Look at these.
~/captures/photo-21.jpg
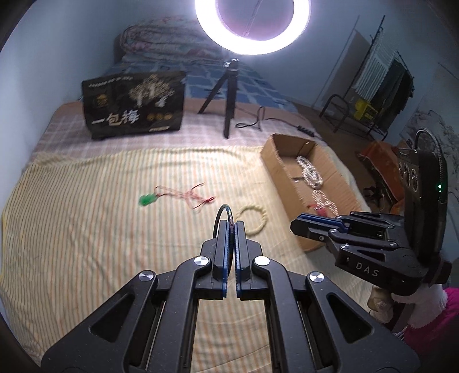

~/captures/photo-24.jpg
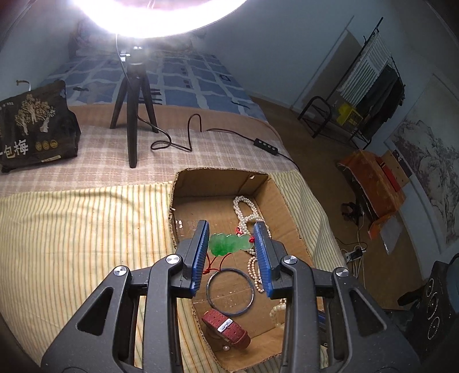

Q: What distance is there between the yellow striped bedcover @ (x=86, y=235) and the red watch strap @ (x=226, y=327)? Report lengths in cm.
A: That's roughly 21.1 centimetres.
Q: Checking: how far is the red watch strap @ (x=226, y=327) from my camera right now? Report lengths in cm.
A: Around 13.1 centimetres.
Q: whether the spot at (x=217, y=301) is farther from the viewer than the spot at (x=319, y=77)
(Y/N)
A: N
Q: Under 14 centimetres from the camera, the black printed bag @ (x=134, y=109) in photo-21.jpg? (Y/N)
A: N
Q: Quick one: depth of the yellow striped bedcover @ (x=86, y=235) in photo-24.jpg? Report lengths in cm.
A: It's 17.5 centimetres away.
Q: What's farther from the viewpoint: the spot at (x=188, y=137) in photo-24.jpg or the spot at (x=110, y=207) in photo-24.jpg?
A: The spot at (x=188, y=137) in photo-24.jpg is further.
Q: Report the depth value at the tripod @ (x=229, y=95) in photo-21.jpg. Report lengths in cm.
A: Approximately 40.2 centimetres.
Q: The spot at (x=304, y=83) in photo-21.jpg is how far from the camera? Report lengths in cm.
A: That's 174.9 centimetres.
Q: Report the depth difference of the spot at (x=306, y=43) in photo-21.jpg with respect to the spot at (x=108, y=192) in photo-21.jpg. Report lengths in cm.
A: The spot at (x=306, y=43) in photo-21.jpg is farther by 106.7 centimetres.
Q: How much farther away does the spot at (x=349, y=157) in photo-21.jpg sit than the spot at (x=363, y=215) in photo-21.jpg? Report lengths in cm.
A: Around 126.2 centimetres deeper.
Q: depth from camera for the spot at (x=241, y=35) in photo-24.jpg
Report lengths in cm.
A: Maybe 113.6 centimetres.
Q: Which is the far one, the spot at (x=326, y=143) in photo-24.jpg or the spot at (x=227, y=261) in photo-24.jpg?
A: the spot at (x=326, y=143) in photo-24.jpg
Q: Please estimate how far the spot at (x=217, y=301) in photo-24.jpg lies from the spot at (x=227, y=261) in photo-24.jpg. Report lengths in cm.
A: About 6.5 centimetres.
